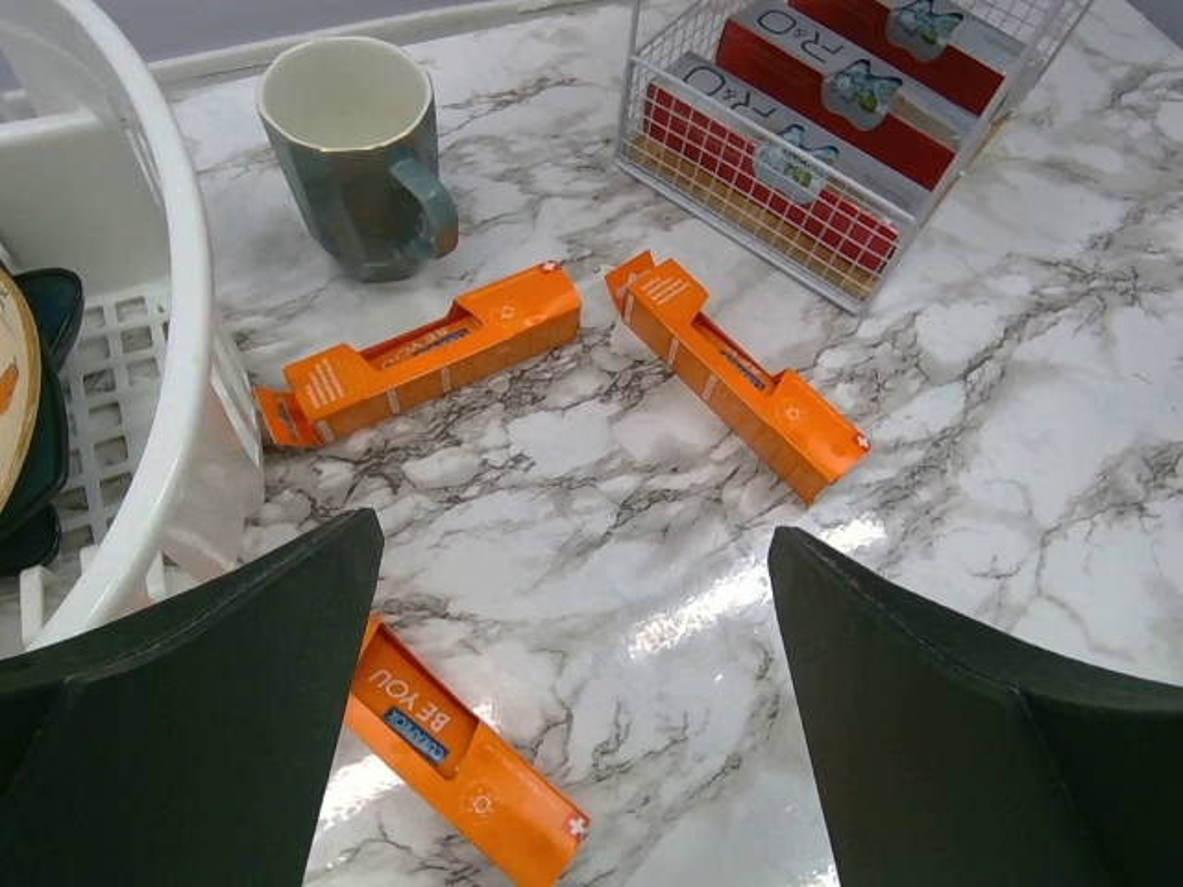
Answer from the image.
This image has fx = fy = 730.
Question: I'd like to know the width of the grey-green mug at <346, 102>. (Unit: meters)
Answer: 0.079 m.

